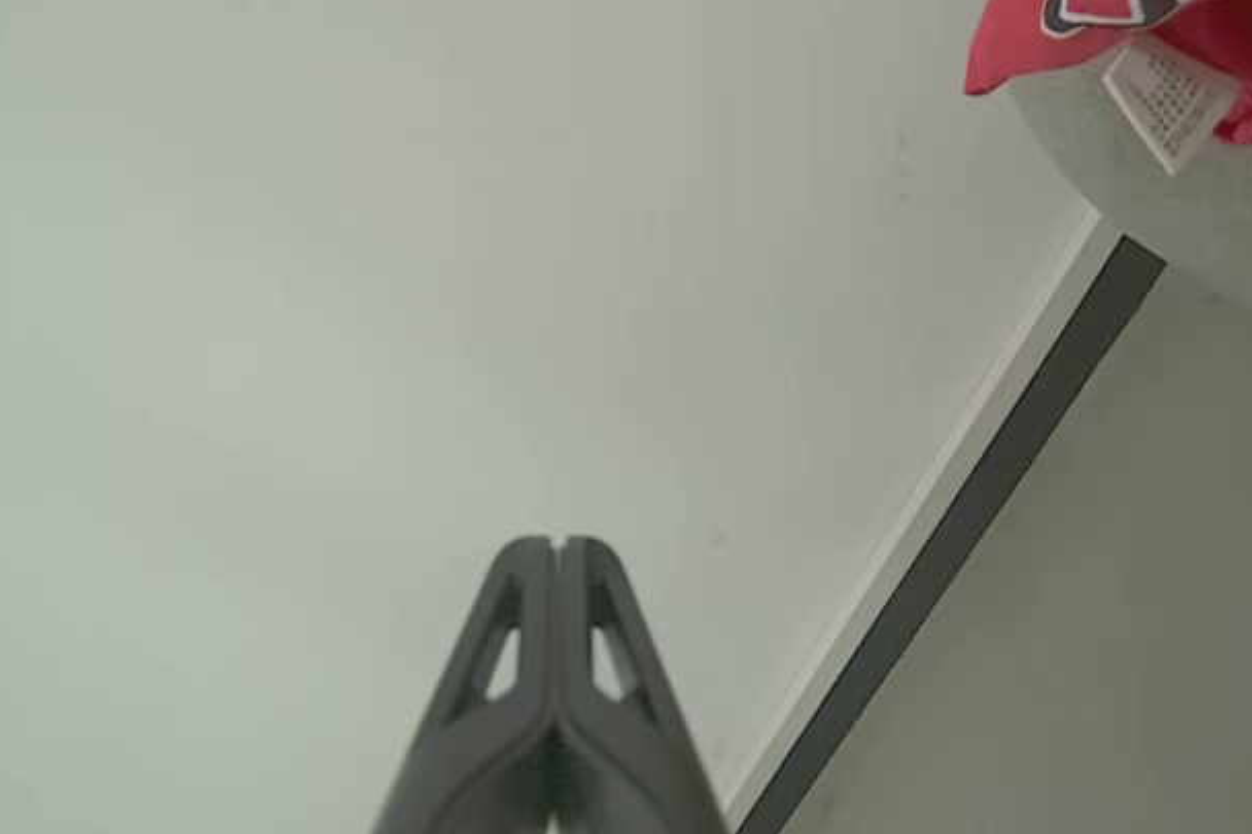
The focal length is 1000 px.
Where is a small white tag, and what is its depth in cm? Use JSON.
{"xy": [1166, 101], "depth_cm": 20.2}
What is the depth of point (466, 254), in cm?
61.7
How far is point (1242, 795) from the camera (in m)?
0.523
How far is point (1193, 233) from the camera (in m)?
0.296
